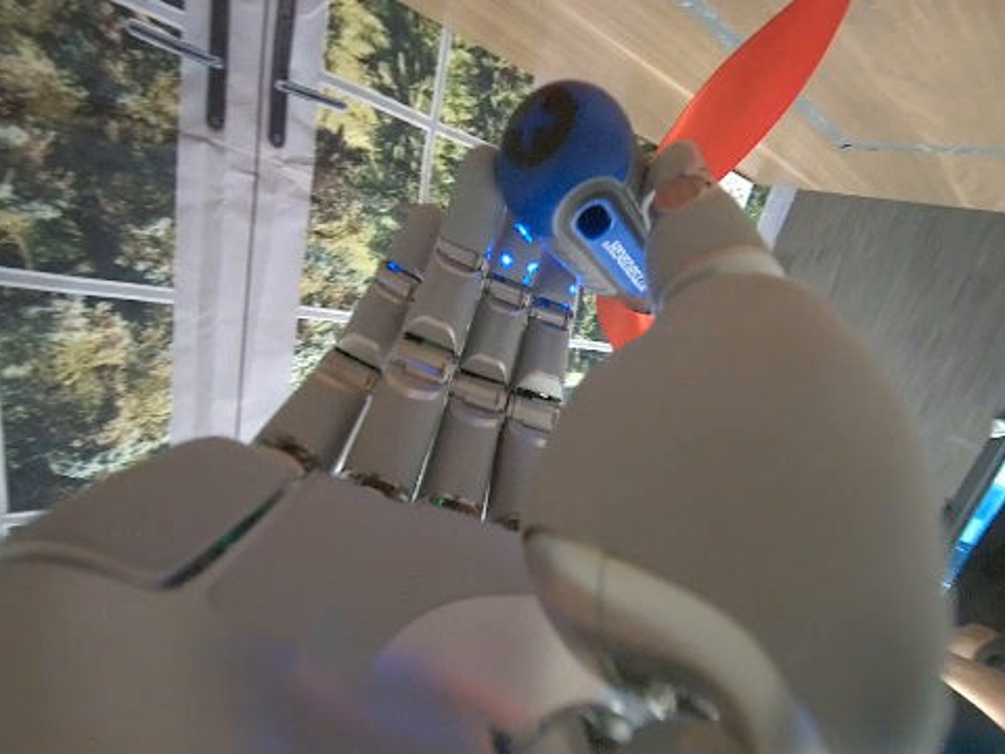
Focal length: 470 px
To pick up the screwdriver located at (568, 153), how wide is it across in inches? 1.2
